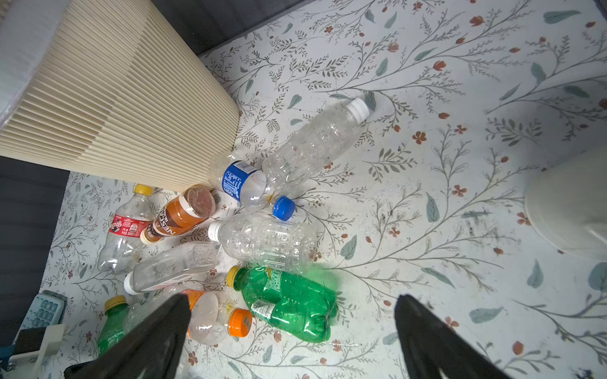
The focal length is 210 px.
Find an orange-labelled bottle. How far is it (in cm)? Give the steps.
Position in the image: (190, 208)
Opposite edges: (167, 204), (186, 231)
Span in the image = sqrt((186 - 167)^2 + (231 - 204)^2) = 33 px
Actual span: about 5.2 cm
Distance from the camera = focal length * actual span / span in the image = 210 * 5.2 / 33 = 33.1 cm
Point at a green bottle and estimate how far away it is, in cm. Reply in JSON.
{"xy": [296, 304], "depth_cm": 25.3}
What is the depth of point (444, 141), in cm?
27.3
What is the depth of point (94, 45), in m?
0.200
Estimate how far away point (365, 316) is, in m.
0.259
